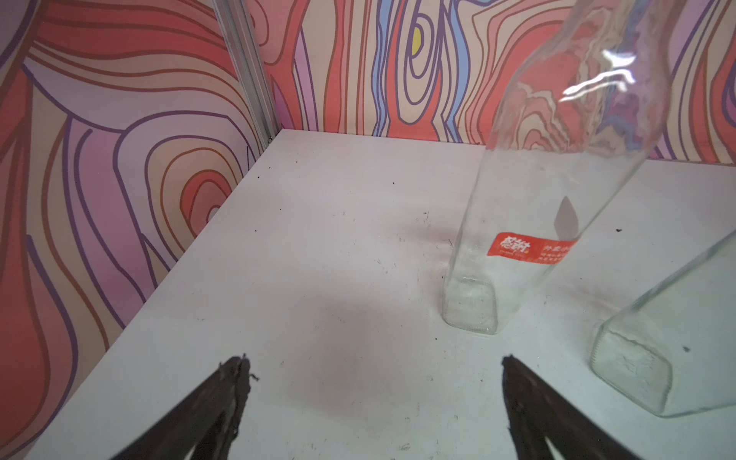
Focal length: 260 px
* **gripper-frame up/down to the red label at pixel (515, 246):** 1.3 cm up
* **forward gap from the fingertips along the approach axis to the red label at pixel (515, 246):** 6.1 cm
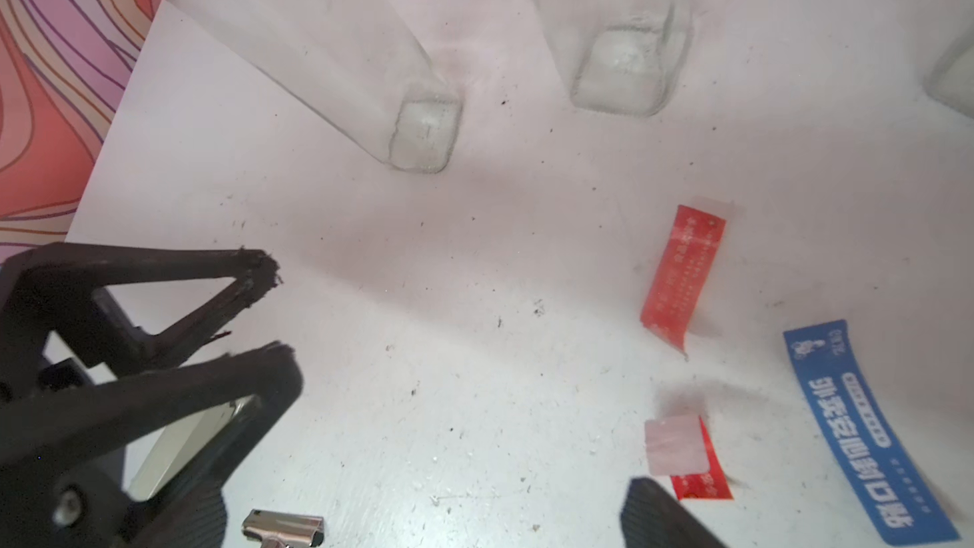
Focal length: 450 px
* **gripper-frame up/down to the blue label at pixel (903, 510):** 6.4 cm down
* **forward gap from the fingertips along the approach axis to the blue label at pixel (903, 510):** 4.6 cm
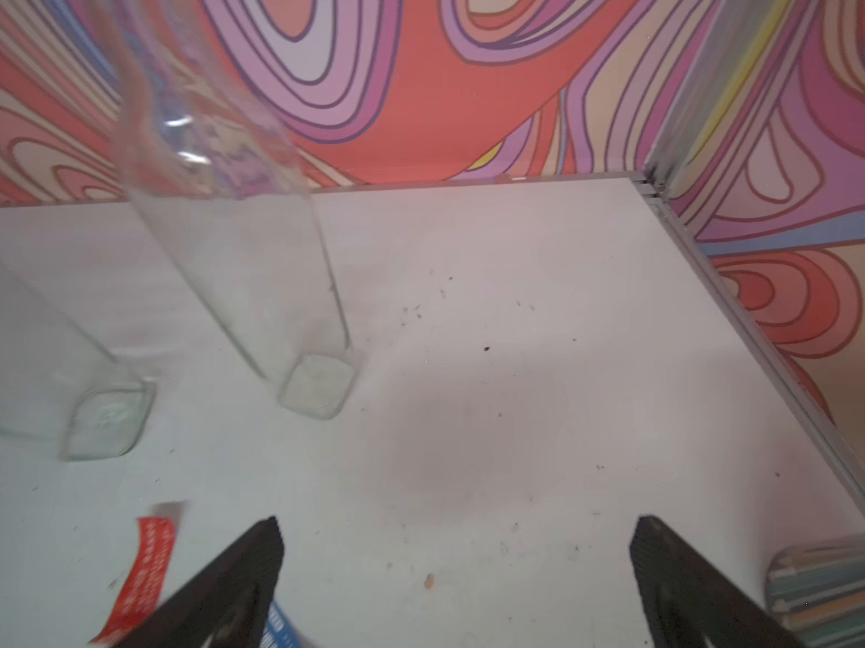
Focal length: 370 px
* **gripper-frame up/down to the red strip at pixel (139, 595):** 14.1 cm down
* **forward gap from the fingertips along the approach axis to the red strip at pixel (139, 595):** 6.5 cm
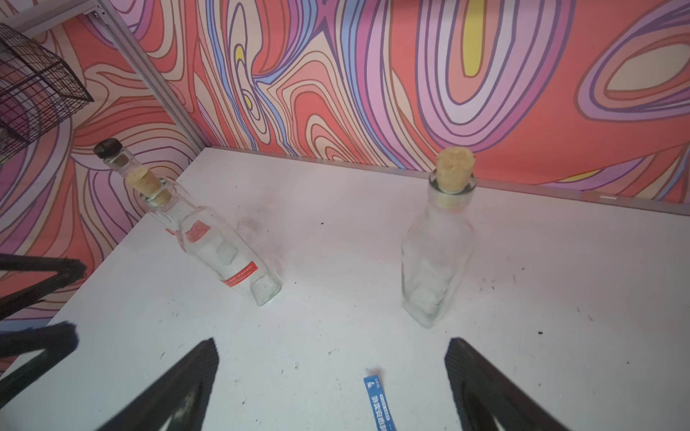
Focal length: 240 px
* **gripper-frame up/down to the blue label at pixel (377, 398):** 25.9 cm down
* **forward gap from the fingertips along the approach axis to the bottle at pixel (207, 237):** 18.8 cm
